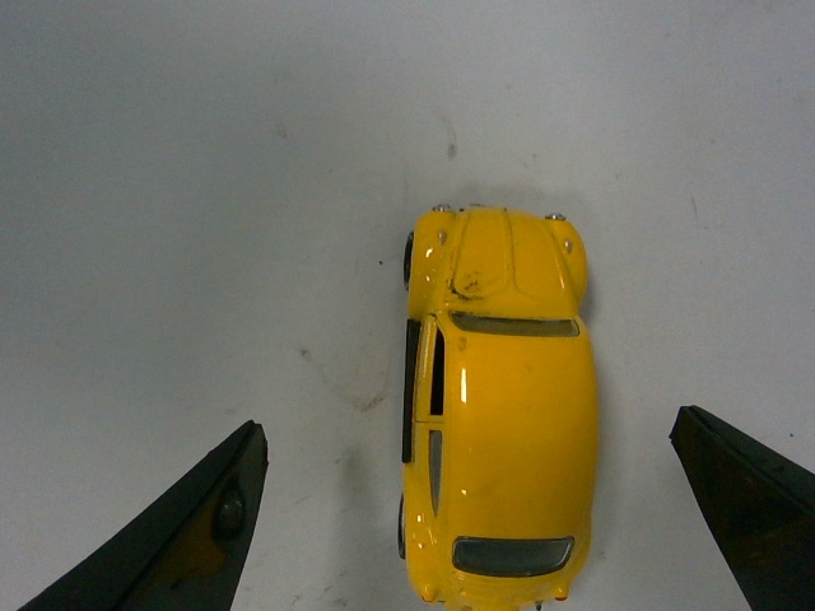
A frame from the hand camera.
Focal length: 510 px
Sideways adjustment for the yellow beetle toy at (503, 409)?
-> 1.1 centimetres right
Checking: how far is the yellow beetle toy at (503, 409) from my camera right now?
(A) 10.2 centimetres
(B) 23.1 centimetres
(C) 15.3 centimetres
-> A
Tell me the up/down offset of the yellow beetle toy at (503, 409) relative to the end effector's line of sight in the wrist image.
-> 0.2 centimetres up
